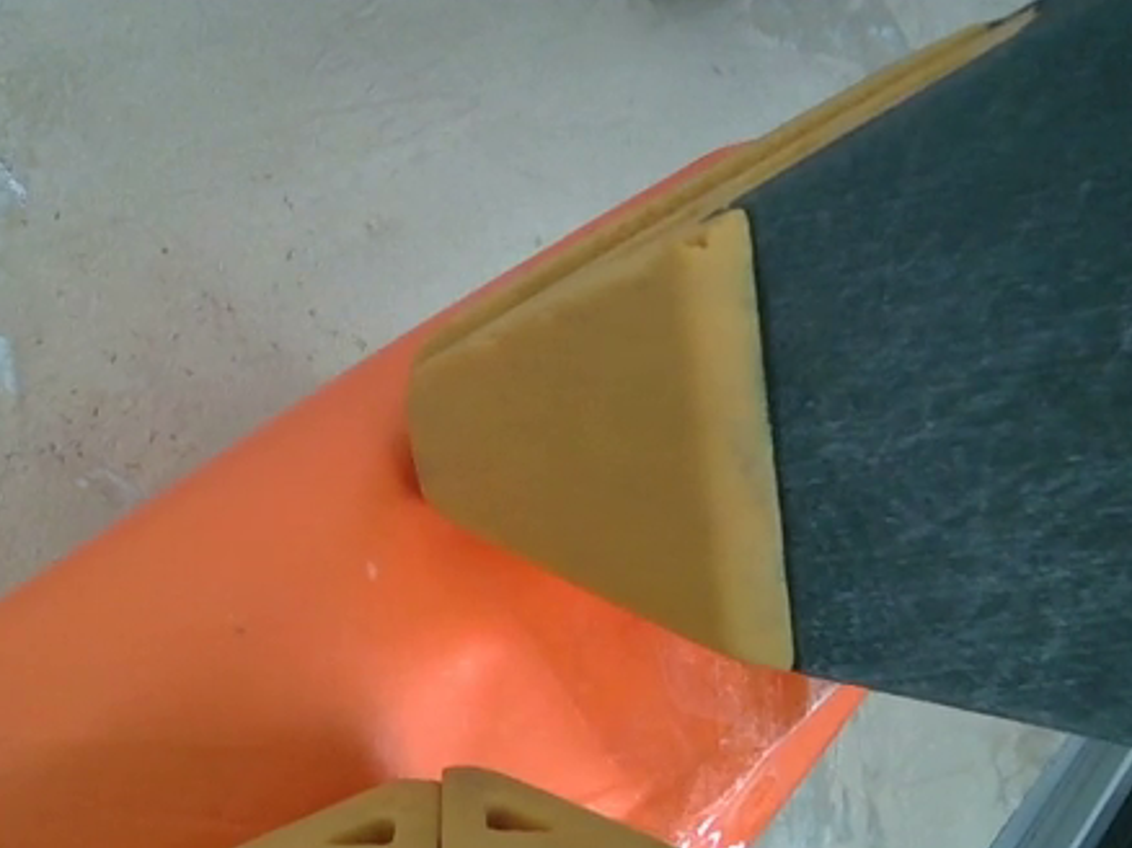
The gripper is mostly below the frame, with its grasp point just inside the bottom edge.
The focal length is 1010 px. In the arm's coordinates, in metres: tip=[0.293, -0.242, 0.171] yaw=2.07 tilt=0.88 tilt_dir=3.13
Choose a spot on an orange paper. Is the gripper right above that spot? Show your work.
Orange paper: pixel (280, 639)
Where the gripper would land: (83, 773)
Offset right in the image ~ -0.012 m, ignoring height (the point only appears right of the landing spot because of the viewpoint)
Offset up in the image ~ 0.017 m
Image right, in the arm's axes = (cos(yaw), sin(yaw)) = (cos(2.07), sin(2.07)) = (-0.479, 0.878)
Image up, in the arm's axes = (-sin(yaw), cos(yaw)) = (-0.878, -0.479)
Move = offset right * image right + offset up * image up = -0.012 * (-0.479, 0.878) + 0.017 * (-0.878, -0.479) = (-0.009, -0.019) m
Goal = tip + move = (0.293, -0.242) + (-0.009, -0.019) = (0.284, -0.261) m
Length of the move = sqrt((-0.009)**2 + (-0.019)**2) = 0.021 m
Lined up (within 0.02 m)? 0.021 >= 0.02, so no
